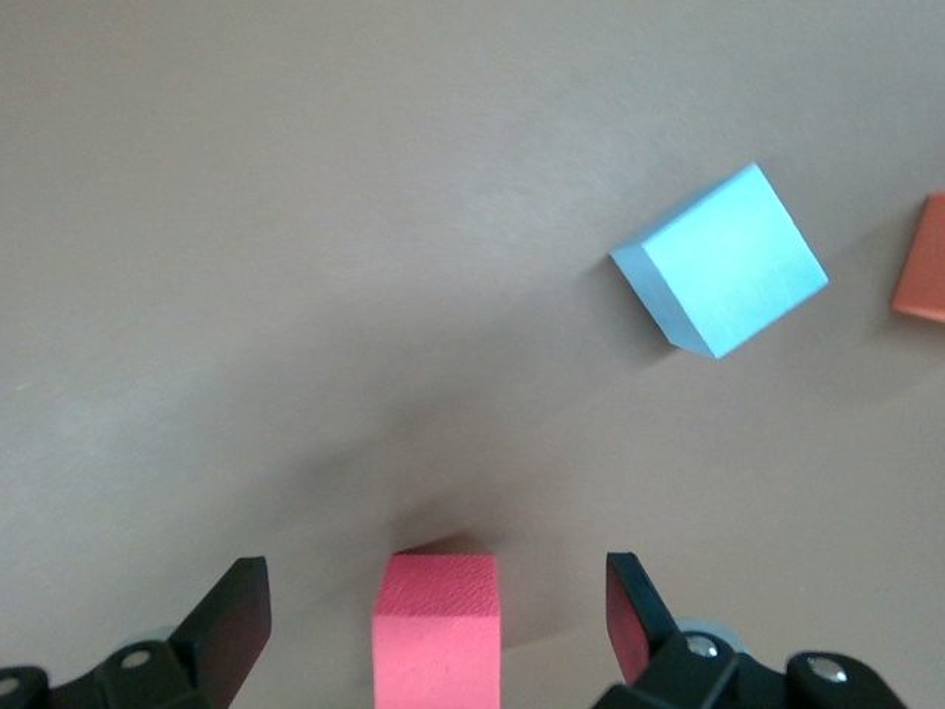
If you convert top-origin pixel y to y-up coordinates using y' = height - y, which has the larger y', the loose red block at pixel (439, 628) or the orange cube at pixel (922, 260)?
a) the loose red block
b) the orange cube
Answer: b
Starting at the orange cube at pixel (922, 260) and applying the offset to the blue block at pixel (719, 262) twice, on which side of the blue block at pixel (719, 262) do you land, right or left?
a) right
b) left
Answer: b
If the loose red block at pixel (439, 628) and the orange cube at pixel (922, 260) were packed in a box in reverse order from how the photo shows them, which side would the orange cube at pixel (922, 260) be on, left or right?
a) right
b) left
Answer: b
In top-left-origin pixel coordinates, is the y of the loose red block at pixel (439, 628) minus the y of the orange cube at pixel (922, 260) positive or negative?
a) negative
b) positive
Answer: b
